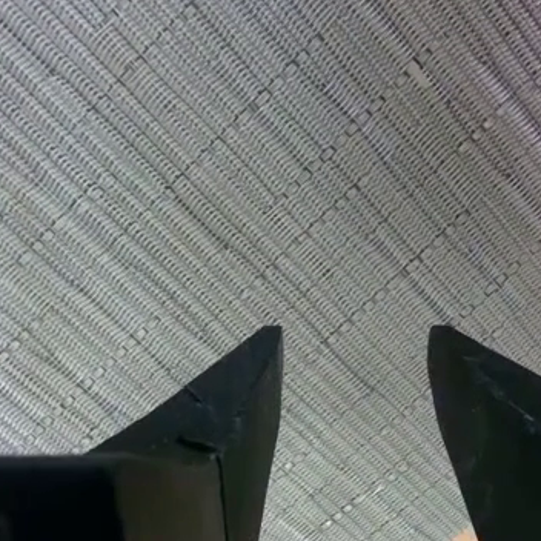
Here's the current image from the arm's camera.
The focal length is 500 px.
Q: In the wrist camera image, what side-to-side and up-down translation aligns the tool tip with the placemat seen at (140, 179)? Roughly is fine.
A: Left: 55 millimeters and up: 34 millimeters
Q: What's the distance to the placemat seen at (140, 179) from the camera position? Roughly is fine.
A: Around 122 millimeters
